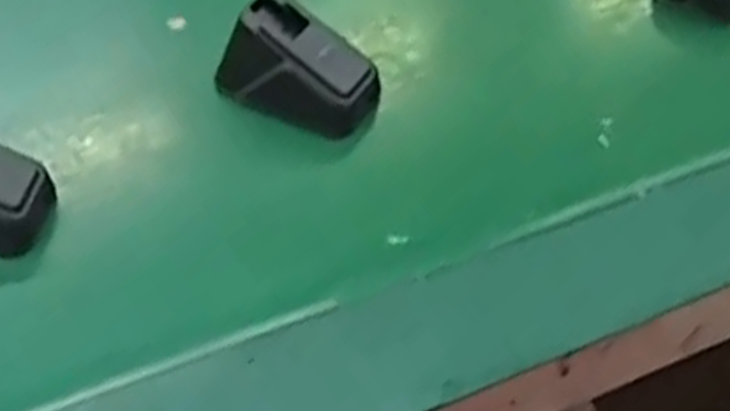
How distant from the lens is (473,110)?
1.533 m

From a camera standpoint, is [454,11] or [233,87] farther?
[454,11]

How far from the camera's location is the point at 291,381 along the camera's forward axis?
39.1cm

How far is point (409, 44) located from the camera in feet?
4.856

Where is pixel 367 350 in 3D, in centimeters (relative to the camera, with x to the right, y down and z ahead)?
(0.1, 5.2, 40.0)

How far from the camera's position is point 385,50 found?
148.5cm

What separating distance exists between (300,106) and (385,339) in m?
0.124

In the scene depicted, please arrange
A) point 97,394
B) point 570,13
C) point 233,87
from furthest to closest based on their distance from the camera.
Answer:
point 570,13, point 233,87, point 97,394

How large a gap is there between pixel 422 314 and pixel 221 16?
1070mm

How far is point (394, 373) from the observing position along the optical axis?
1.307 feet

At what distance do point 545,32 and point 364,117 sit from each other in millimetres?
970

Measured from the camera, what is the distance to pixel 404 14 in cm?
144.9

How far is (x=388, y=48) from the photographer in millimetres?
1481

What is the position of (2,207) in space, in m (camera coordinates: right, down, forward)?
(-0.139, 0.001, 0.413)

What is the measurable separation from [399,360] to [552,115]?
3.751 feet

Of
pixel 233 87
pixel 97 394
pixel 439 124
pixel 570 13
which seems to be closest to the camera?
pixel 97 394

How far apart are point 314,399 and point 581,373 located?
103 mm

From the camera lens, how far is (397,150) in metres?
1.589

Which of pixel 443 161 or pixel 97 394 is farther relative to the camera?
pixel 443 161

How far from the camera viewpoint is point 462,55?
1.480 m

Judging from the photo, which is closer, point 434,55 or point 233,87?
point 233,87

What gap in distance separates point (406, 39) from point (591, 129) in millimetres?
273

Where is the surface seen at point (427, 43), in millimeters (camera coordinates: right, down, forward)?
(83, -216, 1472)
